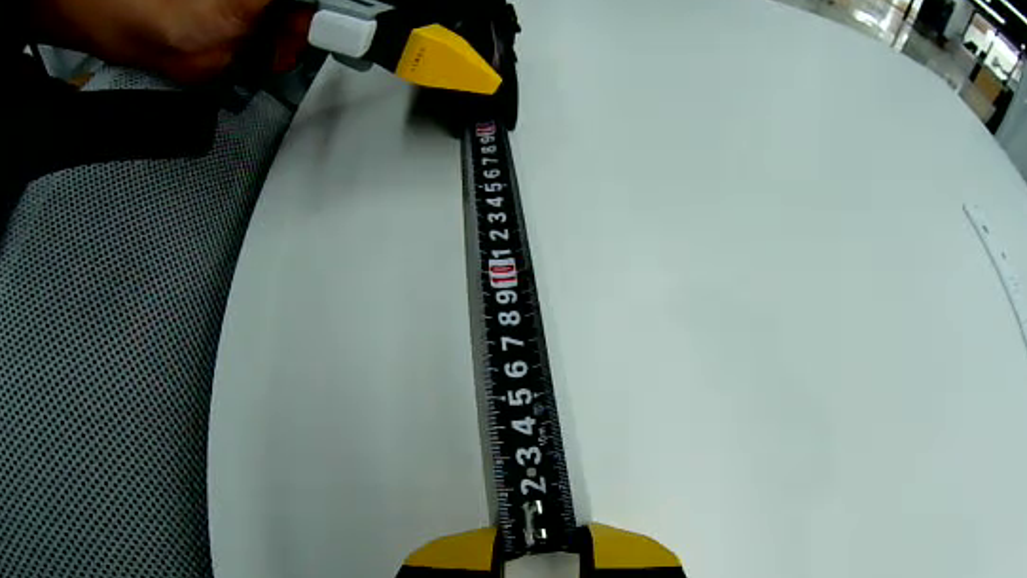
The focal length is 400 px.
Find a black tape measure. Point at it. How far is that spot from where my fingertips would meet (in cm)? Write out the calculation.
Where the fingertips would meet: pixel (554, 511), depth: about 12.5 cm
Black tape measure: pixel (520, 414), depth: about 12.2 cm
Ahead = object depth - fingertip depth = 12.2 - 12.5 = -0.3 cm
Right of the fingertips: about -1.1 cm
Down from the fingertips: about -3.5 cm
Total distance = sqrt(ahead^2 + right^2 + down^2) = sqrt((-0.3)^2 + (-1.1)^2 + (-3.5)^2) = 3.7 cm
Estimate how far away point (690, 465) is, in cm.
13.5
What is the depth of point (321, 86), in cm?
25.2
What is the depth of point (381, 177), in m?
0.197
